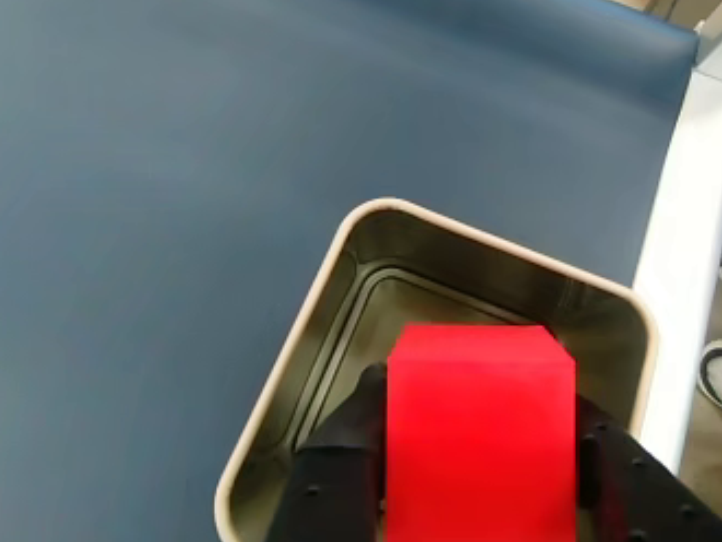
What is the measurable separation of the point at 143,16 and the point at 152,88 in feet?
0.100

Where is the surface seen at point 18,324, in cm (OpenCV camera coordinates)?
(-11.7, 1.7, 21.4)

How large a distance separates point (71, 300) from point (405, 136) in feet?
0.437

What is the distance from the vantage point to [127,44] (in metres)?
0.219

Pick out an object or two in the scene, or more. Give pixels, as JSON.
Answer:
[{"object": "tan container", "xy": [289, 405]}, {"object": "red cube", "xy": [480, 438]}]

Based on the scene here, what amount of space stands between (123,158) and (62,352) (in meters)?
0.072

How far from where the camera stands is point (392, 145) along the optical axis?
0.206 metres

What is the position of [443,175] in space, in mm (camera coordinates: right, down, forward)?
(32, -37, 204)

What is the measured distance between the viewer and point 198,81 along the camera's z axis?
0.705ft

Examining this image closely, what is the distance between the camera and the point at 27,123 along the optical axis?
0.721ft

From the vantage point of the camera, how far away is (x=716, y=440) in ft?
2.463

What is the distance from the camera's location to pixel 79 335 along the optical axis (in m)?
0.213

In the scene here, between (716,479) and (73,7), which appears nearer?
(73,7)

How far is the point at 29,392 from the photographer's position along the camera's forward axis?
0.213 meters

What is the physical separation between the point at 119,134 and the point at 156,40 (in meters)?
0.040

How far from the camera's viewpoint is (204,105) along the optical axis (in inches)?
8.43
